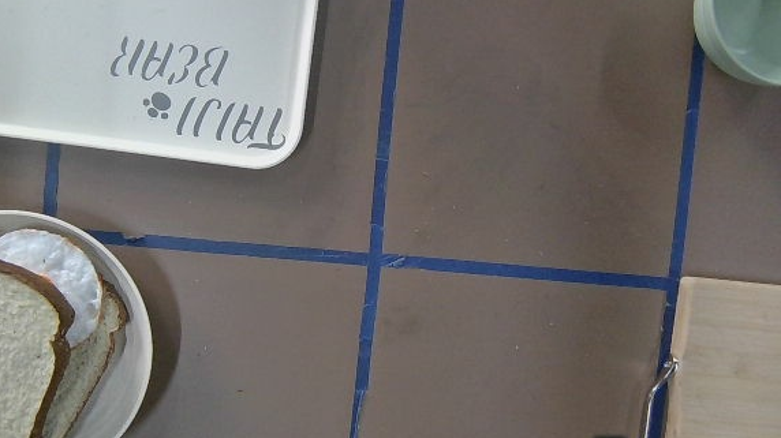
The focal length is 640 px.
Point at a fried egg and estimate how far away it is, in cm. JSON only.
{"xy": [38, 251], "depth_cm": 44.9}
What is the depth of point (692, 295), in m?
0.484
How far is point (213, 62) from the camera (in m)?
0.469
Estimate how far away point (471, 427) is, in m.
0.495
